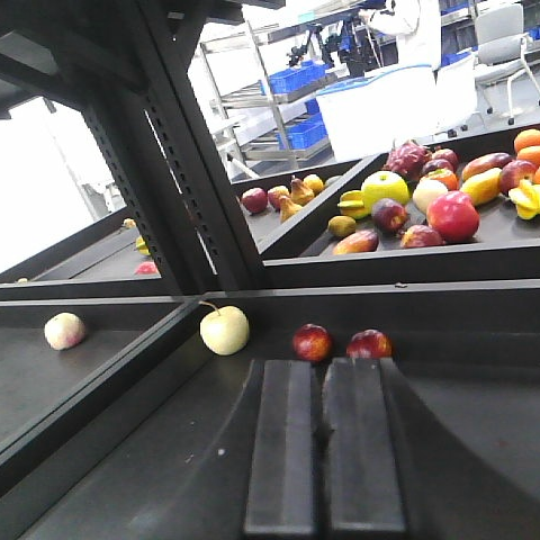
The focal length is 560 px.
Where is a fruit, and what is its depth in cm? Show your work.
Position in the image: (225, 325)
Endpoints: (199, 327), (249, 327)
Size in pixels = 249 − 199 = 50 px
Physical size ≈ 8.3 cm
Distance = focal length × physical size / size in pixels = 560 × 8.3 / 50 = 93.0 cm
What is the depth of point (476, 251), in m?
0.850
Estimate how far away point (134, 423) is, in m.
0.832
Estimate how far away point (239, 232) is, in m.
1.033
